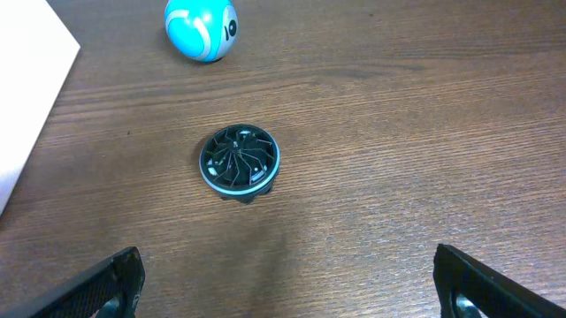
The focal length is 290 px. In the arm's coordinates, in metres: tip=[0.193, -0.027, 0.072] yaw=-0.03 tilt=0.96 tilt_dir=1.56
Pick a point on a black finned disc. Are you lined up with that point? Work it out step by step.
Black finned disc: at (240, 151)
Where the gripper would land if lowered straight down: (283, 290)
Offset right in the picture ≈ -0.027 m
Offset up in the picture ≈ 0.081 m
Picture right, in the arm's axes = (cos(yaw), sin(yaw)) = (cos(-0.03), sin(-0.03)) = (1.000, -0.030)
Picture up, in the arm's axes = (-sin(yaw), cos(yaw)) = (0.030, 1.000)
Move = offset right × picture right + offset up × picture up = -0.027 × (1.000, -0.030) + 0.081 × (0.030, 1.000) = (-0.025, 0.082) m
New position = tip + move = (0.193, -0.027) + (-0.025, 0.082) = (0.168, 0.055) m
Distance to move = √((-0.025)² + 0.082²) = 0.086 m
Lined up (within 0.02 m)? 0.086 ≥ 0.02, so no
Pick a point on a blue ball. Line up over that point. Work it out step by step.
Blue ball: at (201, 20)
Where the gripper would land if lowered straight down: (283, 290)
Offset right in the picture ≈ -0.063 m
Offset up in the picture ≈ 0.183 m
Picture right, in the arm's axes = (cos(yaw), sin(yaw)) = (cos(-0.03), sin(-0.03)) = (1.000, -0.030)
Picture up, in the arm's axes = (-sin(yaw), cos(yaw)) = (0.030, 1.000)
Move = offset right × picture right + offset up × picture up = -0.063 × (1.000, -0.030) + 0.183 × (0.030, 1.000) = (-0.058, 0.185) m
New position = tip + move = (0.193, -0.027) + (-0.058, 0.185) = (0.135, 0.158) m
Distance to move = √((-0.058)² + 0.185²) = 0.194 m
Lined up before moving (within 0.02 m)? 0.194 ≥ 0.02, so no
